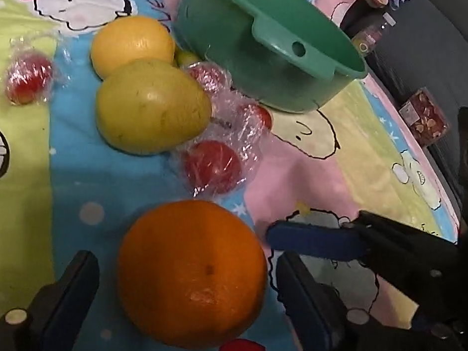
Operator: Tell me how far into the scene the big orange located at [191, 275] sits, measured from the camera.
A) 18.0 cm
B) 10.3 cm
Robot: B) 10.3 cm
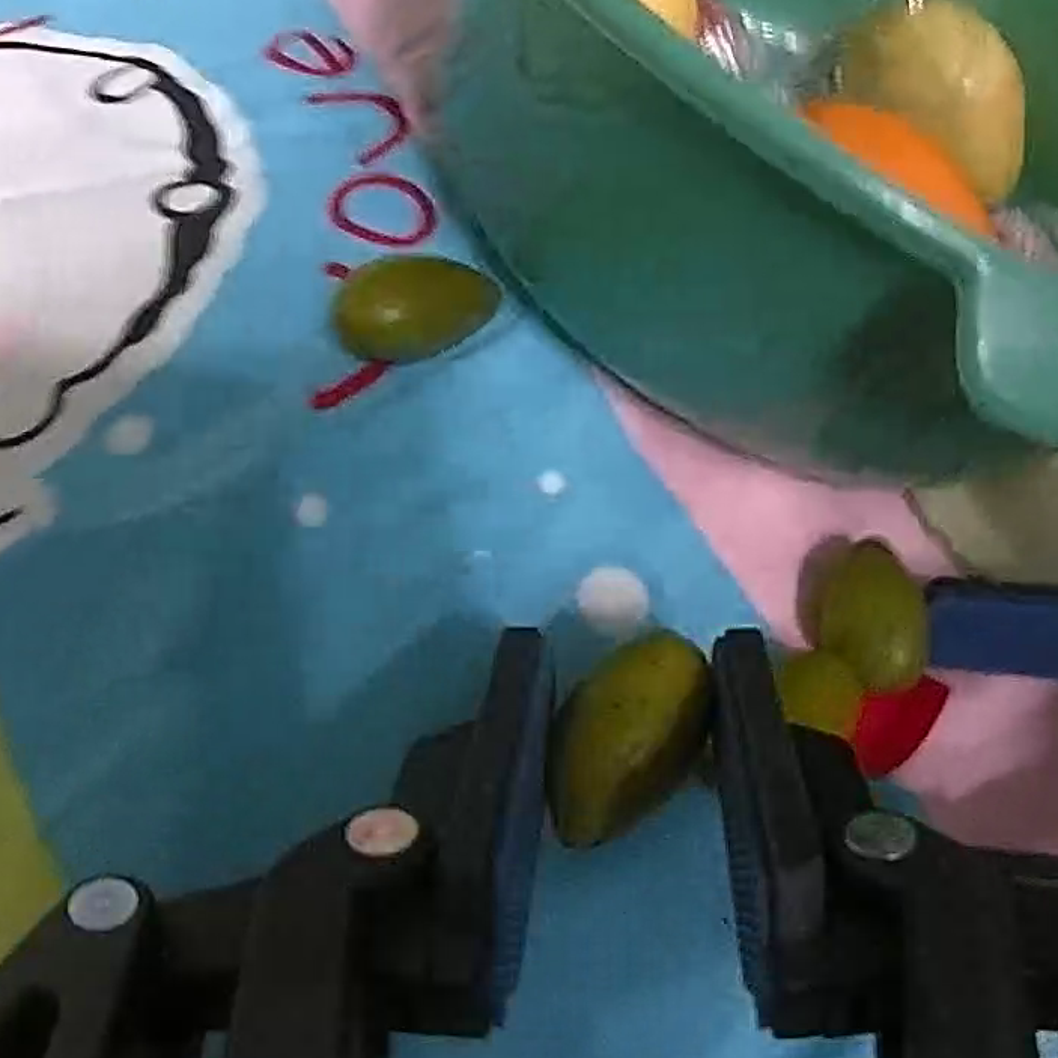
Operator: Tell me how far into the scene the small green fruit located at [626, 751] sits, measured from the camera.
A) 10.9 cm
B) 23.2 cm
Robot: A) 10.9 cm
